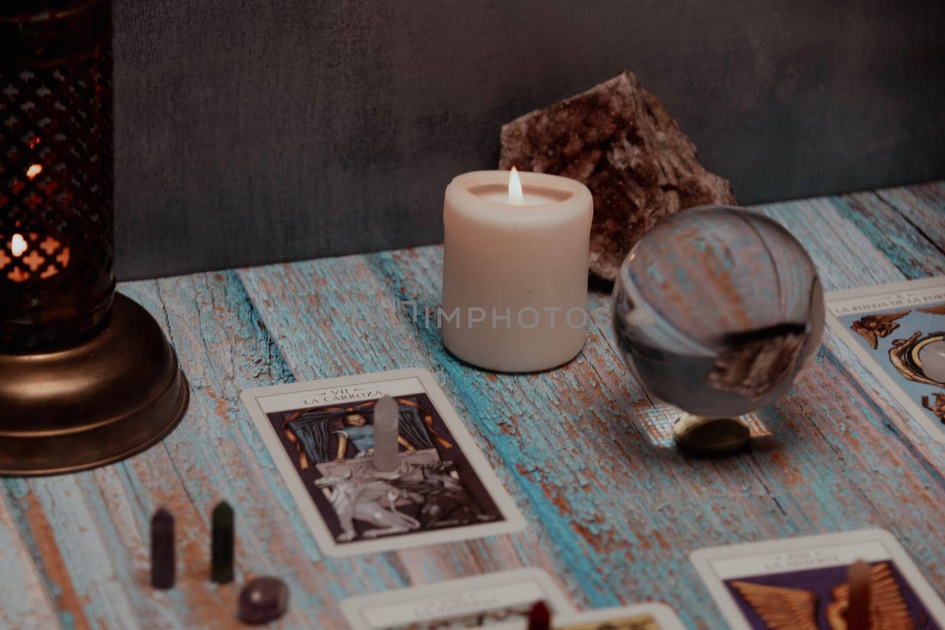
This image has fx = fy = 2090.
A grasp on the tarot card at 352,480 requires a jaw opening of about 77mm.
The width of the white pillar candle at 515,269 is 57mm.
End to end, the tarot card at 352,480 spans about 116mm.
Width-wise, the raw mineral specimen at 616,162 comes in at 99mm.
